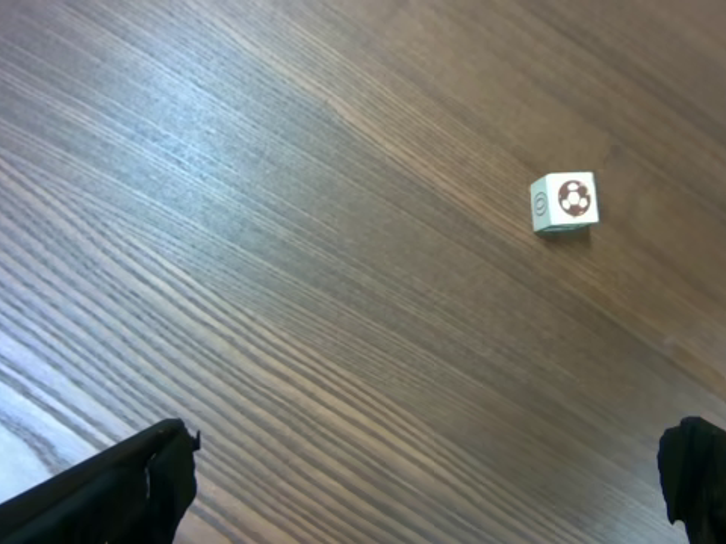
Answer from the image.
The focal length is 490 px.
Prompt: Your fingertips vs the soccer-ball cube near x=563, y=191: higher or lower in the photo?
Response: lower

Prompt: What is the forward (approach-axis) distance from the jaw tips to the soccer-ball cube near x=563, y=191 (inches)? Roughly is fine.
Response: 8

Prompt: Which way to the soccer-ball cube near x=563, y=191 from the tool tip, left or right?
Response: right

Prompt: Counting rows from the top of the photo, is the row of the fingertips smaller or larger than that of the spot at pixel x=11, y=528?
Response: smaller

